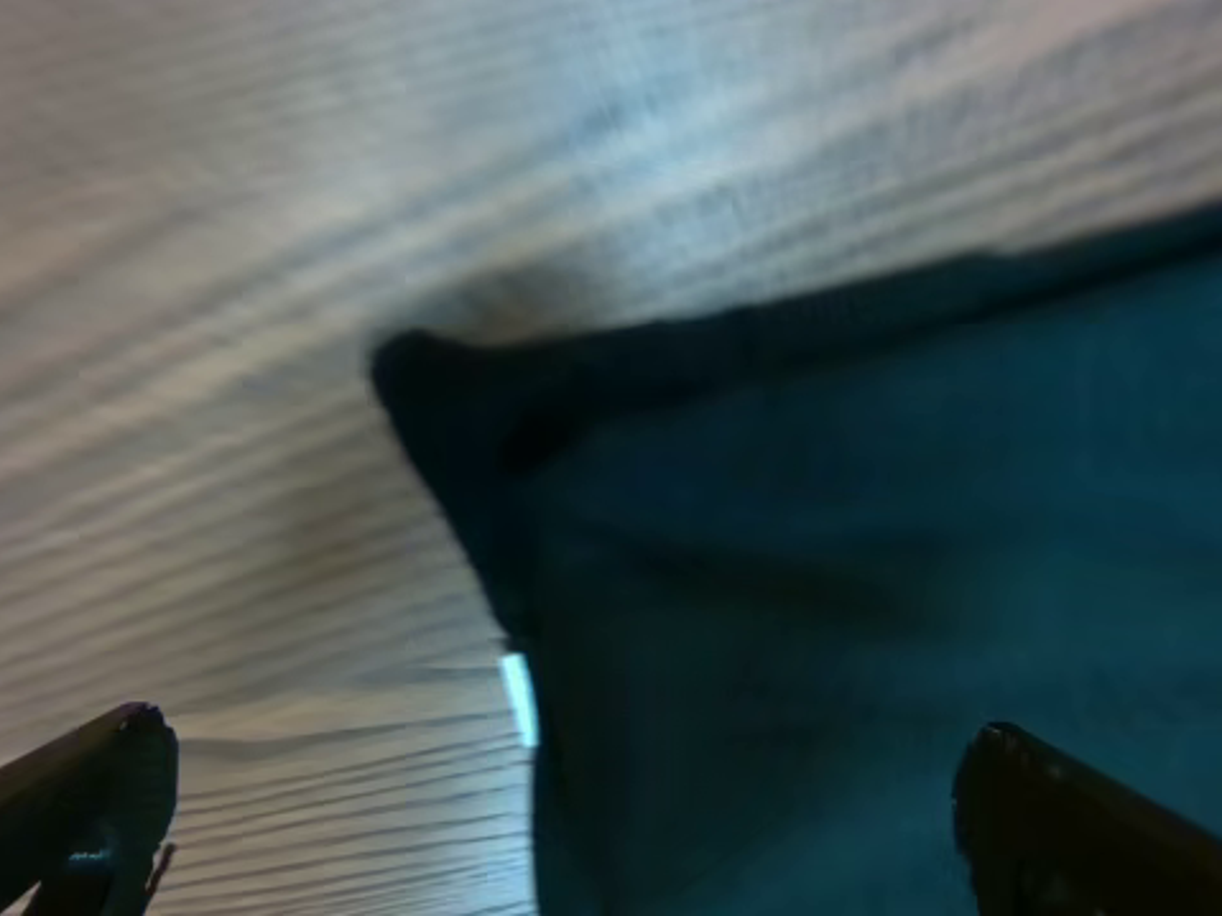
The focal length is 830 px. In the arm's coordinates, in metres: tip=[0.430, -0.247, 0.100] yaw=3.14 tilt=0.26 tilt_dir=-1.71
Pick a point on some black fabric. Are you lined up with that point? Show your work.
Black fabric: at (871, 516)
Going straight down, the gripper lands at: (552, 508)
Gap right in the image ≈ 0.079 m
Gap up in the image ≈ -0.003 m
Image right, in the arm's axes = (cos(yaw), sin(yaw)) = (cos(3.14), sin(3.14)) = (-1.000, 0.002)
Image up, in the arm's axes = (-sin(yaw), cos(yaw)) = (-0.002, -1.000)
Move = gap right × image right + gap up × image up = 0.079 × (-1.000, 0.002) + (-0.003) × (-0.002, -1.000) = (-0.079, 0.003) m
New position = tip + move = (0.430, -0.247) + (-0.079, 0.003) = (0.351, -0.244) m
Length of the move = √((-0.079)² + 0.003²) = 0.079 m
Lined up (within 0.02 m)? 0.079 ≥ 0.02, so no
